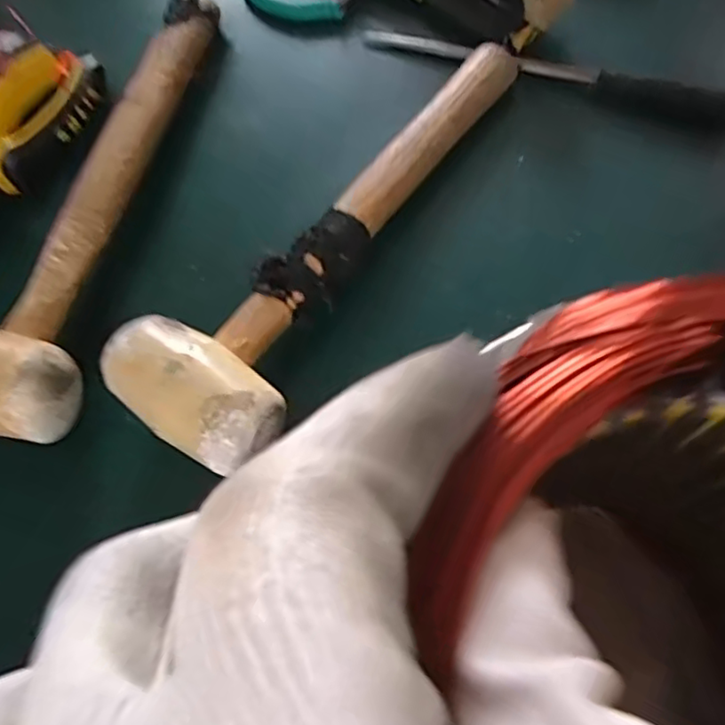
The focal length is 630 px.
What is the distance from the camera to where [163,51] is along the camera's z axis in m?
0.366

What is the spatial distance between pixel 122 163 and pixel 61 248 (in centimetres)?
5.4

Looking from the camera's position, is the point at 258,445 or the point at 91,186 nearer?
the point at 258,445

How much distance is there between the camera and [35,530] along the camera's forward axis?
0.532 m

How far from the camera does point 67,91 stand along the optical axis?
0.369m

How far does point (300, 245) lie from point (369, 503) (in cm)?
24.3

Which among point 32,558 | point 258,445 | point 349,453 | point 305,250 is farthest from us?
point 32,558

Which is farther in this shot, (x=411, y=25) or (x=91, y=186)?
(x=411, y=25)

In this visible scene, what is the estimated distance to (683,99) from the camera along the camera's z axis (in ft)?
1.074

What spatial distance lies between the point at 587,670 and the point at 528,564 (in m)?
0.017

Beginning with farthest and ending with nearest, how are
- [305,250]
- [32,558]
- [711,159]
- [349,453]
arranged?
[32,558]
[711,159]
[305,250]
[349,453]

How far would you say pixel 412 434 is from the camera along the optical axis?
0.073 metres

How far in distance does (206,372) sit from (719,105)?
0.947 ft

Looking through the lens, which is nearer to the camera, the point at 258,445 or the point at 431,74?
the point at 258,445

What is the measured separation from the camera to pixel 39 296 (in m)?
0.305

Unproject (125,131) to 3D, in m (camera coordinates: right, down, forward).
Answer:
(-0.118, -0.115, 0.344)

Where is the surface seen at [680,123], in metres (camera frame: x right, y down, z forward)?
(0.171, -0.127, 0.334)

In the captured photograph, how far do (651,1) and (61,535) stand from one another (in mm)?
576

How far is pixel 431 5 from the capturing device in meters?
0.374

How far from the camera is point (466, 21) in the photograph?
0.364 meters

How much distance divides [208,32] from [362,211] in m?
0.159

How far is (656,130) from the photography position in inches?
13.32

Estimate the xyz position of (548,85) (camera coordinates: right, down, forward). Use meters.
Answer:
(0.103, -0.149, 0.350)
